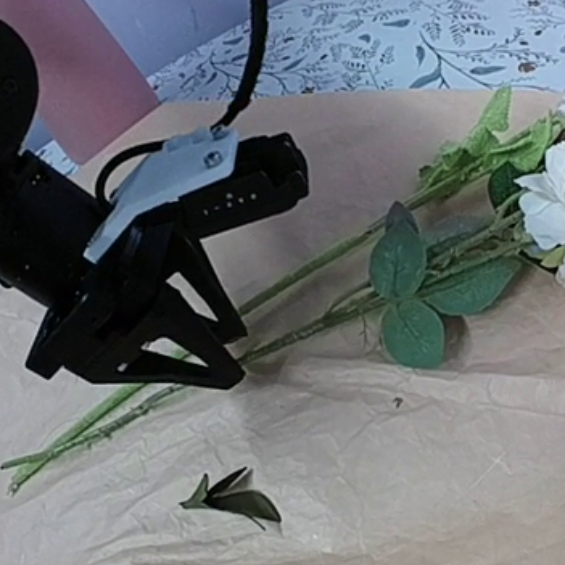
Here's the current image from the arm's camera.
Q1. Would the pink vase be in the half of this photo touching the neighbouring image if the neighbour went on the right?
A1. No.

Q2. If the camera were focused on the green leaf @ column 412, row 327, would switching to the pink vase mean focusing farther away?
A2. Yes.

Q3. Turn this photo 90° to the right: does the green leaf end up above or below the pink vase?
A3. Below.

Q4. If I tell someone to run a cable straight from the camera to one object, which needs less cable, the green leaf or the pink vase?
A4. The green leaf.

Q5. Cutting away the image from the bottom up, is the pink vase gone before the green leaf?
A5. No.

